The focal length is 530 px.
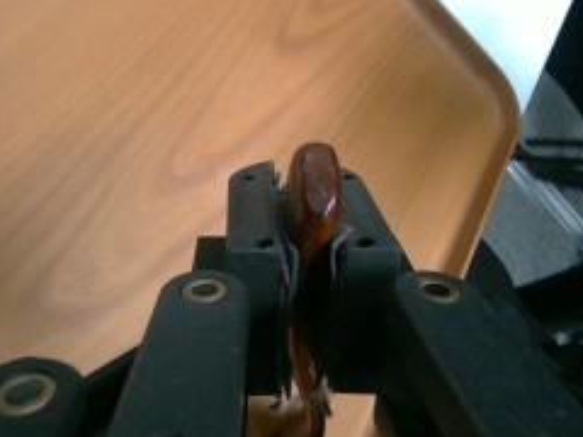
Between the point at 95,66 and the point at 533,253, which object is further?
the point at 533,253

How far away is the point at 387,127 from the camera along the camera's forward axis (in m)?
0.286

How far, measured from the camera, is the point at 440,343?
0.063 meters

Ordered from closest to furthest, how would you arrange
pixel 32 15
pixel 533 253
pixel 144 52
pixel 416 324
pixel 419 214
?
pixel 416 324 → pixel 32 15 → pixel 144 52 → pixel 419 214 → pixel 533 253

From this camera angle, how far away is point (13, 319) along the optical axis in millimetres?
167

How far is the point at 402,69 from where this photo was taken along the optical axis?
30.4 cm

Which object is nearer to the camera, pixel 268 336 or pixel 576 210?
pixel 268 336

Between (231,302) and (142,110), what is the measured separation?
0.524ft

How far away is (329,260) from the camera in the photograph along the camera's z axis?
81 millimetres

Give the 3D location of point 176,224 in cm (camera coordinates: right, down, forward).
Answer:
(-4.6, 0.2, 20.7)

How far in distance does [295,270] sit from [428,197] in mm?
219

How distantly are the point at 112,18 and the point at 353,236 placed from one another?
7.00 inches

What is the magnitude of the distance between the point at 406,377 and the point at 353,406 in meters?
0.172

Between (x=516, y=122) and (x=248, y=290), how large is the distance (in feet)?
0.987

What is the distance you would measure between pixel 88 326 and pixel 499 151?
25.7cm

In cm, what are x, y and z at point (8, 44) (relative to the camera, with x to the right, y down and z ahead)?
(-10.7, -6.5, 18.5)

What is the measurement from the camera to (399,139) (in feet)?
0.948

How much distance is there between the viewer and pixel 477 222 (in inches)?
11.71

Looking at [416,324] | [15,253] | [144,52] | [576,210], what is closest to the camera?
[416,324]

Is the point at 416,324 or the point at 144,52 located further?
the point at 144,52

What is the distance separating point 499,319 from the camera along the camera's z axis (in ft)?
0.227

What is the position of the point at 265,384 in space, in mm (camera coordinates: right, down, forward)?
(-4, 25, 81)

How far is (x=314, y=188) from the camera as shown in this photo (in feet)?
0.268
